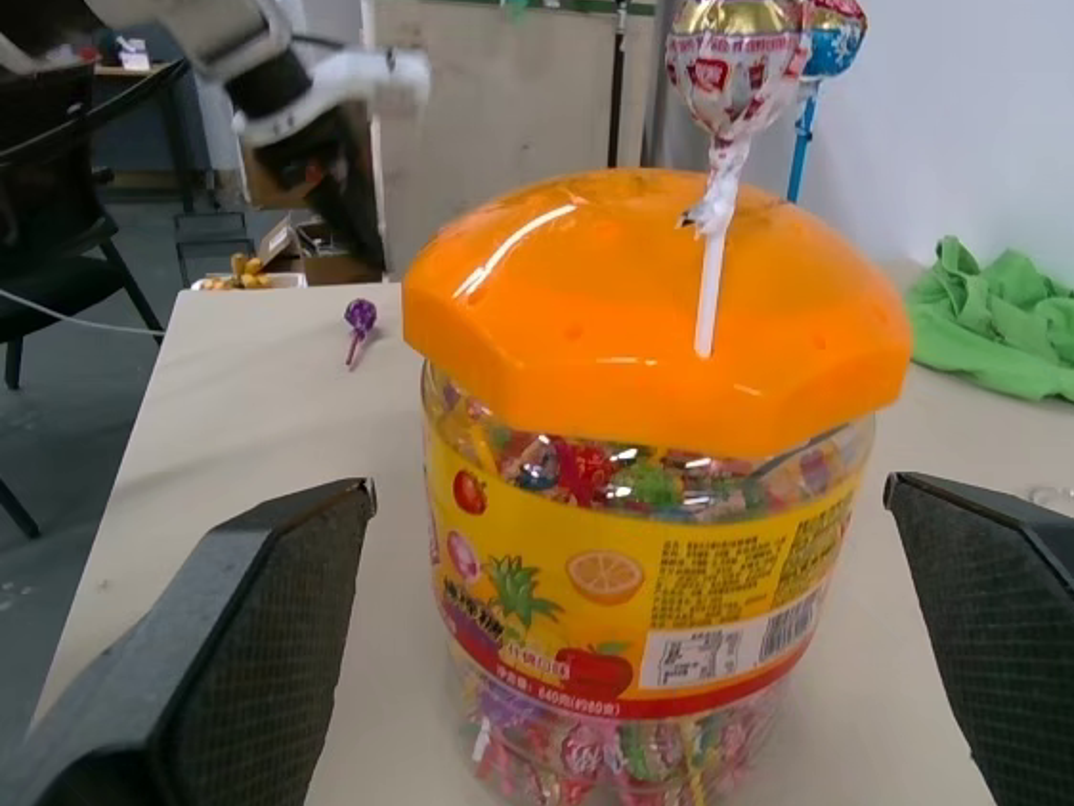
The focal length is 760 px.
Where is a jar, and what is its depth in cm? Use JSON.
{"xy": [631, 589], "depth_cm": 19.9}
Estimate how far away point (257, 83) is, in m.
0.357
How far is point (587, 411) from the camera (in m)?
0.175
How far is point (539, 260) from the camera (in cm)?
18.7
